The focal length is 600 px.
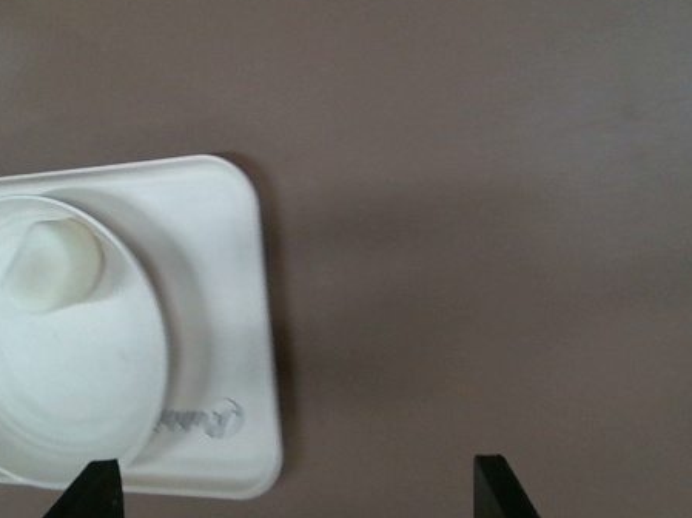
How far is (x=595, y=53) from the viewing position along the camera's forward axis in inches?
11.98

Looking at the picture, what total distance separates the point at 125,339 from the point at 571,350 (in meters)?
0.281

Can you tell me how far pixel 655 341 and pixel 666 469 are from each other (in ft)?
0.235

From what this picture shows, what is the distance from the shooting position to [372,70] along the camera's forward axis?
1.097 feet

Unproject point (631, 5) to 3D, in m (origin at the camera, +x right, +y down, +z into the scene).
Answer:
(0.143, -0.127, 0.297)

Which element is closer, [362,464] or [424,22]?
[424,22]

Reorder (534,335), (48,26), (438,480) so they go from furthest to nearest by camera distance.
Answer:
(48,26) → (438,480) → (534,335)

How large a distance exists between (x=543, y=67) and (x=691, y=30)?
71 mm

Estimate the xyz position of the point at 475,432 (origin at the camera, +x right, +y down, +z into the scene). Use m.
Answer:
(0.075, 0.101, 0.349)

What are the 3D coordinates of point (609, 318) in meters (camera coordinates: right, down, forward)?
(0.141, 0.032, 0.321)

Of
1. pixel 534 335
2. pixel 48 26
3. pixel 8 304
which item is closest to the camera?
pixel 534 335

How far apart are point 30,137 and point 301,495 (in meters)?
0.299

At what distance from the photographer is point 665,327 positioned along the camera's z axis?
1.032ft

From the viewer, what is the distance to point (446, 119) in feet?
1.075

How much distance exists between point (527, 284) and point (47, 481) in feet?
1.177

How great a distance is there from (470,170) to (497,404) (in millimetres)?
134

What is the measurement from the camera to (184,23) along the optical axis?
0.359 metres

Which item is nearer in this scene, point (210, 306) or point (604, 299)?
point (604, 299)

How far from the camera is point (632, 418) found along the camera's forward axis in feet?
1.067

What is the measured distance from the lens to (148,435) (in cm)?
40.4

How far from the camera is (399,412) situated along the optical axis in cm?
35.9

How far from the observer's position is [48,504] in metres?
0.438
